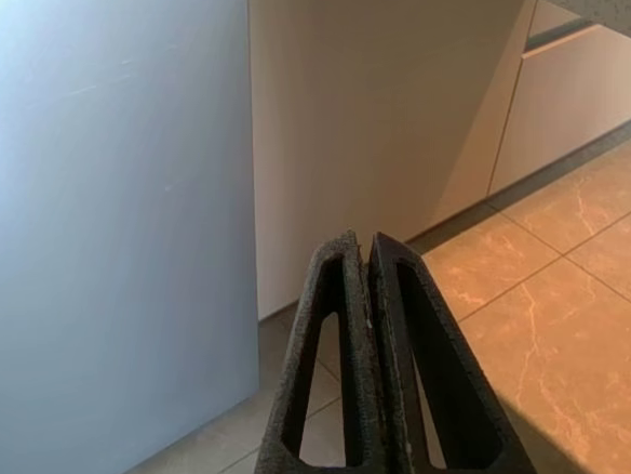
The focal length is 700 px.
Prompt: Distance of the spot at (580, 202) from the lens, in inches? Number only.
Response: 64.1

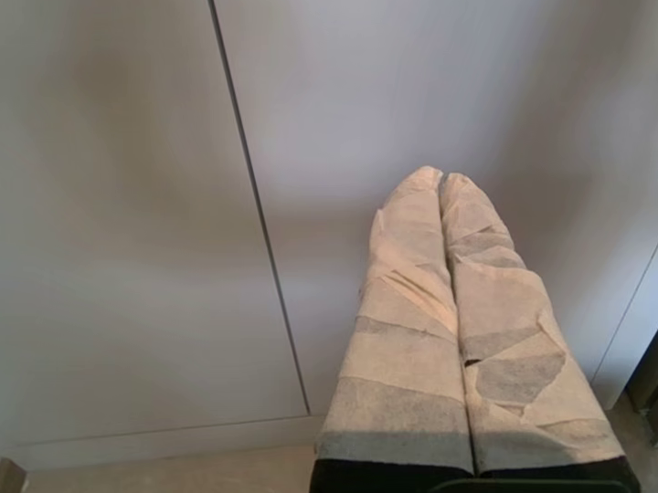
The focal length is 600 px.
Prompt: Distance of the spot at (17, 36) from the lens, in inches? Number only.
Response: 17.4

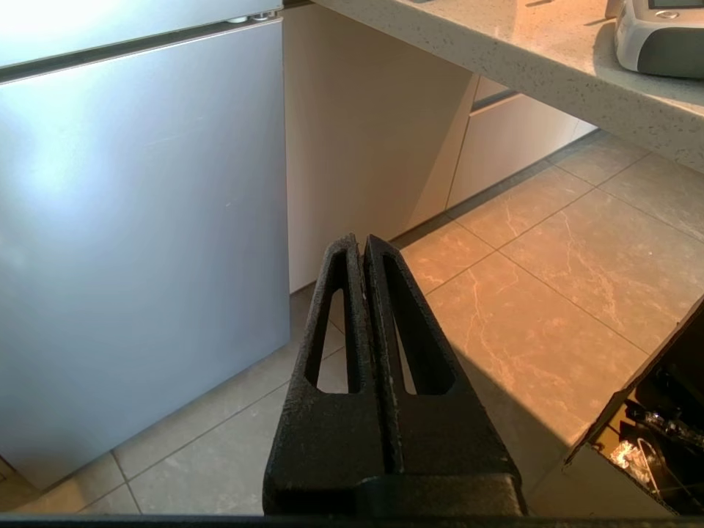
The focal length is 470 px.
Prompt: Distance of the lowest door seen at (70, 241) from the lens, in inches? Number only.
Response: 24.8

